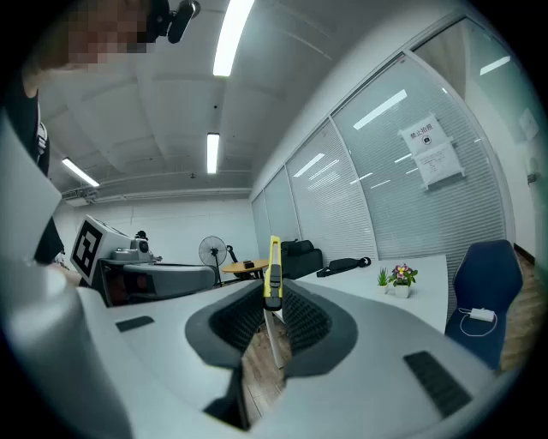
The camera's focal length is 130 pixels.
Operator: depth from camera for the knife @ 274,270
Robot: 12cm
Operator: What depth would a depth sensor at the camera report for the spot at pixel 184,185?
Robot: 334cm
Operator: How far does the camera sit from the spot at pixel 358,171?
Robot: 106cm
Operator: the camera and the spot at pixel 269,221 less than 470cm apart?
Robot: Yep
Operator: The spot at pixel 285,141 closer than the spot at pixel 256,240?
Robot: Yep
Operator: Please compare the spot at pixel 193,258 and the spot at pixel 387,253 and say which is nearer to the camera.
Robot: The spot at pixel 387,253
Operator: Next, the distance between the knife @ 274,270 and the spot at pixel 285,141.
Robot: 238cm
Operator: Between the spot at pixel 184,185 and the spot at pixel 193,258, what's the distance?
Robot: 214cm
